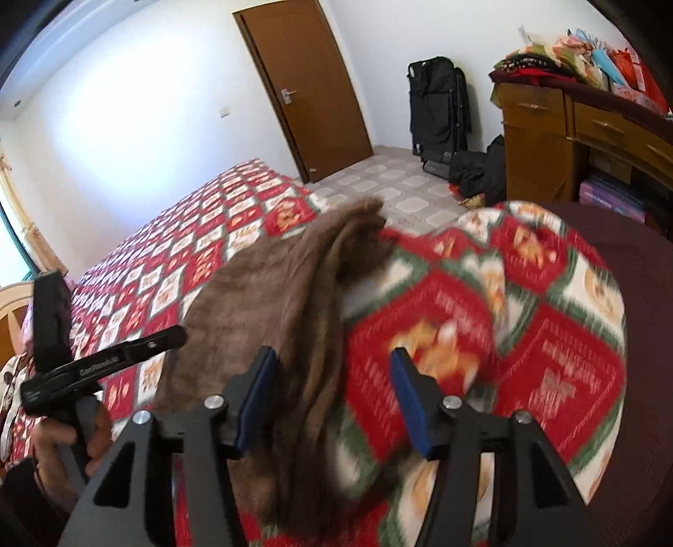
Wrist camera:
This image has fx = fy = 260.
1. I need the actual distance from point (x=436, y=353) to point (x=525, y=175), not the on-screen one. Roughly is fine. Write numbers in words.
one hundred eleven centimetres
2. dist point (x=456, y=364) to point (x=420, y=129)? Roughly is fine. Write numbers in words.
two hundred six centimetres
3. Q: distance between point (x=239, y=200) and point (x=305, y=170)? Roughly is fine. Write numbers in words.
one hundred ninety-five centimetres
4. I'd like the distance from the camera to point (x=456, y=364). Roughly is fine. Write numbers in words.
twelve centimetres
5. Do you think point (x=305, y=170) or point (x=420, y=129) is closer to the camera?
point (x=420, y=129)
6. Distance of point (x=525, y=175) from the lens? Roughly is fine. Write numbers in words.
seventy-seven centimetres
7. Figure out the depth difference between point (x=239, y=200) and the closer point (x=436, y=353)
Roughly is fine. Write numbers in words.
fifty-eight centimetres
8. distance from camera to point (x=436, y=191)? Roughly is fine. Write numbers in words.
one hundred sixty-three centimetres
